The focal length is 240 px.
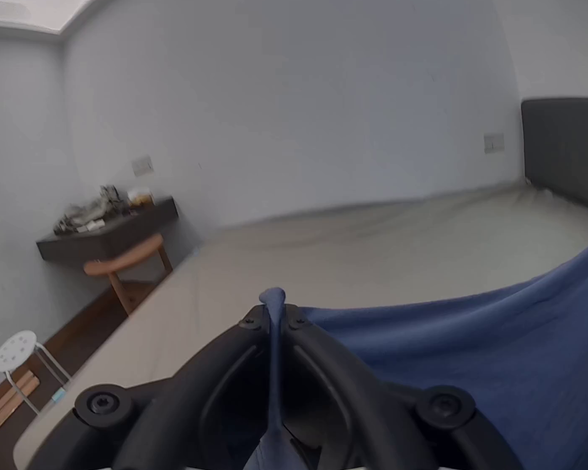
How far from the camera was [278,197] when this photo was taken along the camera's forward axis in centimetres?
130.5

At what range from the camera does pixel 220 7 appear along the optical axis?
0.863 m

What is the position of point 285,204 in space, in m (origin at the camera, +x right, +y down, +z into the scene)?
(-0.046, -0.167, 1.317)

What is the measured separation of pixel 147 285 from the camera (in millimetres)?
1589

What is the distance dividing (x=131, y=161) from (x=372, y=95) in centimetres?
153.9

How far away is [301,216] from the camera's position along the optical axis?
130.0 cm

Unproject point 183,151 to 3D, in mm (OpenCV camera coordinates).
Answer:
(-653, -484, 1246)

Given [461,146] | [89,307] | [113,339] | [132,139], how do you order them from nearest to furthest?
[113,339] → [461,146] → [132,139] → [89,307]

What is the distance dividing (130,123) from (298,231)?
4.192ft

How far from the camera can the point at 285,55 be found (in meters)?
0.980

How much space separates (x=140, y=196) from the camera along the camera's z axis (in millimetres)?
1200

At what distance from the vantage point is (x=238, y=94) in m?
1.088

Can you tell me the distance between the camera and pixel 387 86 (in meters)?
0.997

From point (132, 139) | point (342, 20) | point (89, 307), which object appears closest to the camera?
point (342, 20)

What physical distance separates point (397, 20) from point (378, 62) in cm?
29.7

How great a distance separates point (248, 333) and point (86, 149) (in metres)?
2.085

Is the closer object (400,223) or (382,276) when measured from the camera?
(382,276)

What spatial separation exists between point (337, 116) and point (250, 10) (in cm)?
77.5

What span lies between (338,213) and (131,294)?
1.624 m

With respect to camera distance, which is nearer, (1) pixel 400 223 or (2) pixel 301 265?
(2) pixel 301 265

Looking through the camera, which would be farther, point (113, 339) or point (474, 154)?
point (474, 154)

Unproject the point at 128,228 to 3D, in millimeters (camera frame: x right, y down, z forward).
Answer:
(-814, -11, 994)

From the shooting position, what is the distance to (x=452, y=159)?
3.626ft
